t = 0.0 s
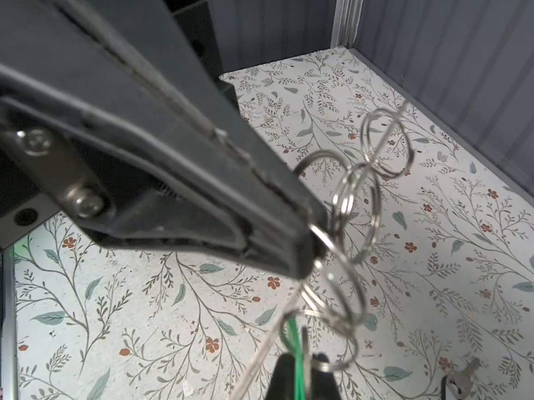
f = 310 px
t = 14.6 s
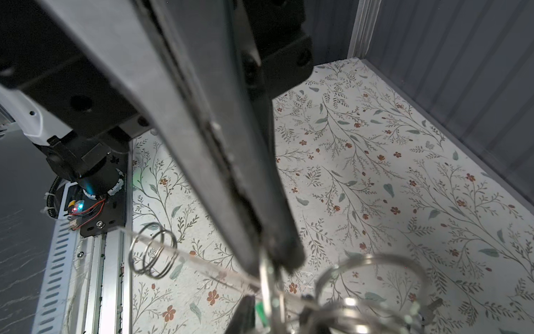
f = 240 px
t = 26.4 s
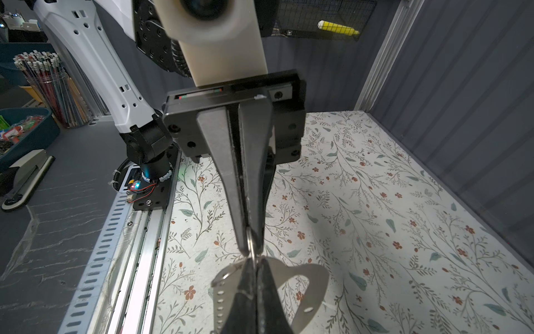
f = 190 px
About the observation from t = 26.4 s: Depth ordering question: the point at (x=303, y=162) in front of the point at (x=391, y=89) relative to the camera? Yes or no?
yes

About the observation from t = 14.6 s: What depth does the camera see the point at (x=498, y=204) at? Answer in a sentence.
The camera is 0.437 m from the point at (x=498, y=204).

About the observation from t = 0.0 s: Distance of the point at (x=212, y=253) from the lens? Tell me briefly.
Roughly 0.078 m.

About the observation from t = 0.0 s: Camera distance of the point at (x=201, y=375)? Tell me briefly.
0.341 m.

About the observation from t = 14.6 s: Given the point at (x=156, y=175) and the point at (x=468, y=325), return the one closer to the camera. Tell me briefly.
Closer: the point at (x=468, y=325)

